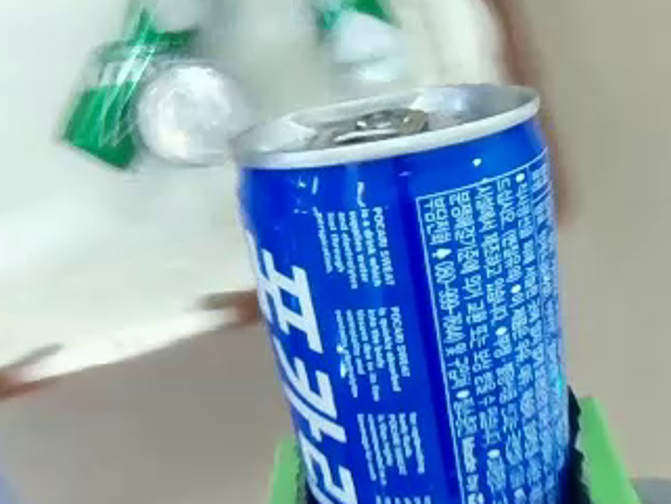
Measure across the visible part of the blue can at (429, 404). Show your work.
True span ≈ 4.5 cm
Opposite edges: (296, 430), (565, 379)
Span in the image = √((565 - 296)² + (430 - 379)²) = 274 px
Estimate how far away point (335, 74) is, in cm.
43.3
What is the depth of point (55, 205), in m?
0.460
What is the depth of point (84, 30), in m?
0.442
